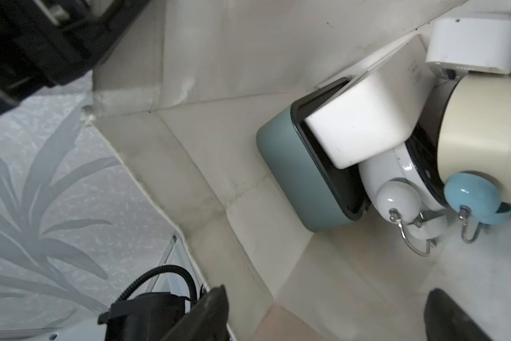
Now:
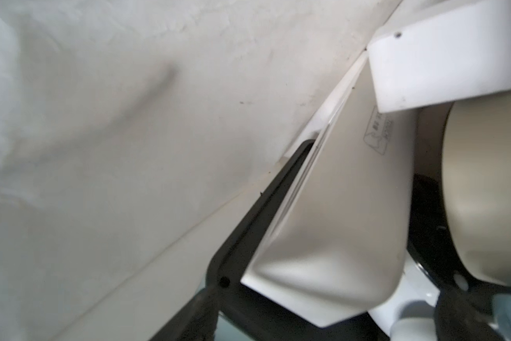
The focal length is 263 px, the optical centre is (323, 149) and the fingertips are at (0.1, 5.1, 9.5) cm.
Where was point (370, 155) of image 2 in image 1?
[406, 81]
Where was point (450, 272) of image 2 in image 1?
[423, 168]
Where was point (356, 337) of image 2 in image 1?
[353, 193]
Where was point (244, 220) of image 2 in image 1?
[306, 96]
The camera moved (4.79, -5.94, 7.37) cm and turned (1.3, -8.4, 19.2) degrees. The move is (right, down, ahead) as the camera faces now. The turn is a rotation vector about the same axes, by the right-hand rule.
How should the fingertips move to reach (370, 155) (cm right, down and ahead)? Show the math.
Same point in image 1: (406, 81)
Lens distortion: small, but non-square pixels can throw off triangulation
Estimated depth ≈ 9.8 cm
Right of the camera = (x − centre x) × depth / focal length = (370 − 323) × 9.8 / 263 = 1.8 cm
Down from the camera = (y − centre y) × depth / focal length = (155 − 149) × 9.8 / 263 = 0.2 cm
From the fingertips = (right, down, depth) − fingertips = (1.8, 0.2, 9.8) − (0.1, 5.1, 9.5) = (1.7, -4.9, 0.3) cm
Would closing now pinch that exact spot? no
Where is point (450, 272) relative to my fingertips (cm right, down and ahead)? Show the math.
Same point in image 1: (423, 168)
Lens distortion: small
With the camera's turn undone = (423, 168) rotated by (-1.3, 8.4, -19.2) degrees = (471, 132)
Disparity in y = 132 − 272 = -140 px
Pixels from centre = 132 − 149 = -17 px
Depth = (focal length × move down − pixels from centre × move ahead) / disparity = (263 × (-5.94) − (-17) × 7.37) / (-140) = (-1562.22 − (-125.29)) / (-140) = -1436.93 / (-140) = 10.3 cm
Right of the camera ≈ 5.0 cm
Down from the camera ≈ 4.5 cm
From the fingertips = (right, down, depth) − fingertips = (5.0, 4.5, 10.3) − (0.1, 5.1, 9.5) = (4.9, -0.6, 0.8) cm
Would closing now pinch that exact spot? maybe
